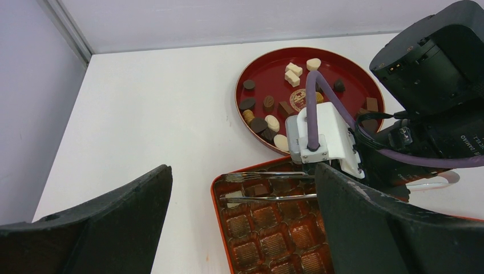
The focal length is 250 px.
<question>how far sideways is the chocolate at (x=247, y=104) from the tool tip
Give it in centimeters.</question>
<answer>0.8 to the right</answer>
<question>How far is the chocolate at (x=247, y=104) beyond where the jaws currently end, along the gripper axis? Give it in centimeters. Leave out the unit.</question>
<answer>29.1</answer>
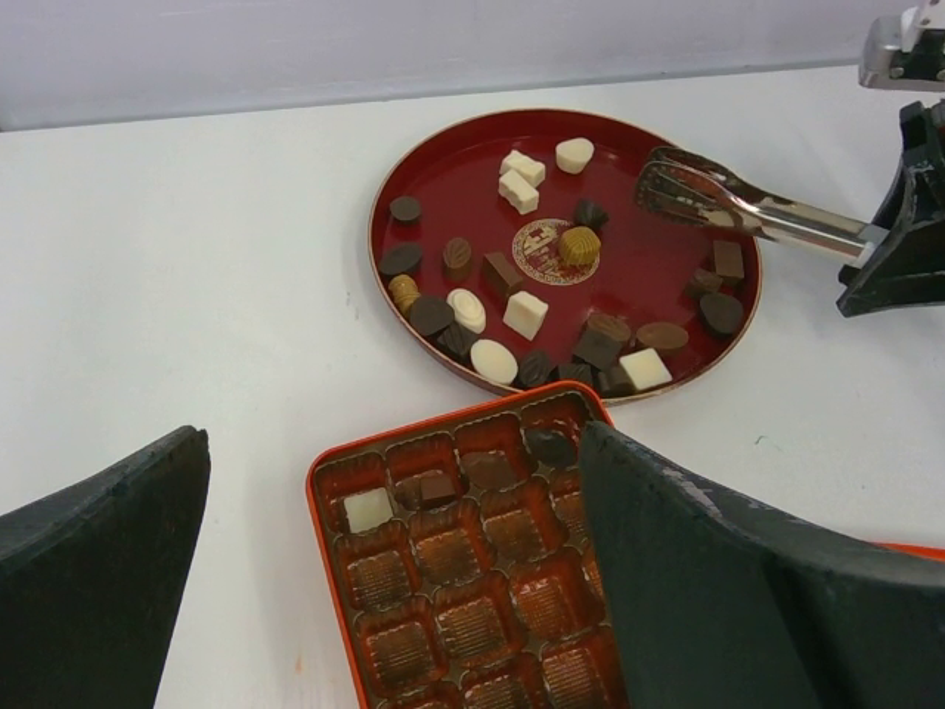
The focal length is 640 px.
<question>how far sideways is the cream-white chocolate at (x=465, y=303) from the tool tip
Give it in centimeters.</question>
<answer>5.3 to the right</answer>
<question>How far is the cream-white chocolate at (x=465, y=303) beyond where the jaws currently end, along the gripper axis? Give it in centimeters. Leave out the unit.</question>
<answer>25.4</answer>
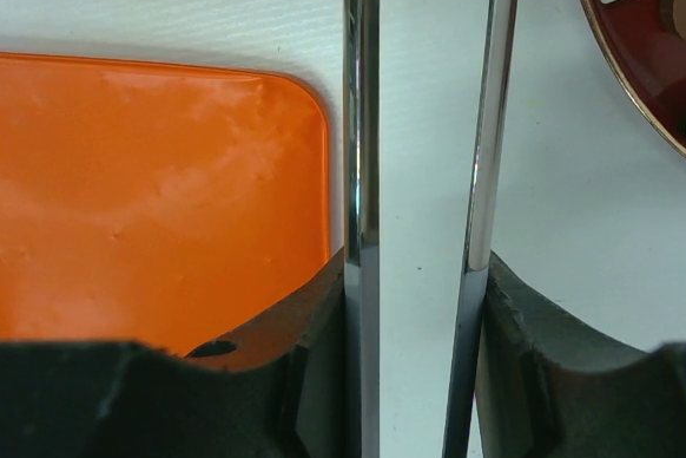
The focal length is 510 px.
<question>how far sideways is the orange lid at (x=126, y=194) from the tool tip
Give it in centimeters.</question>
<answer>12.8 to the left</answer>
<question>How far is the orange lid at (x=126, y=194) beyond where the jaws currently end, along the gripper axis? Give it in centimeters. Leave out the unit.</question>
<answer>5.9</answer>
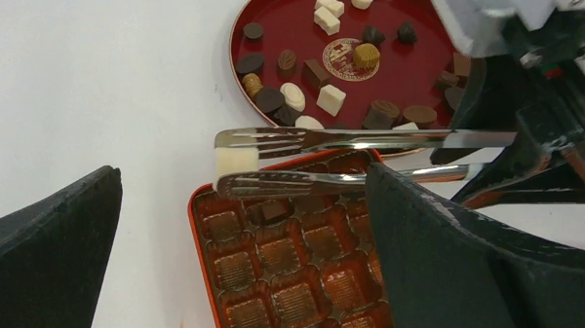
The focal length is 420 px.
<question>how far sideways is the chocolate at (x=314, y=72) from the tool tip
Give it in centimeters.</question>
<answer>8.1 to the right</answer>
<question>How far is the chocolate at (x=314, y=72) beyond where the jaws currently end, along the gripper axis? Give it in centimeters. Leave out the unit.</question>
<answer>27.0</answer>
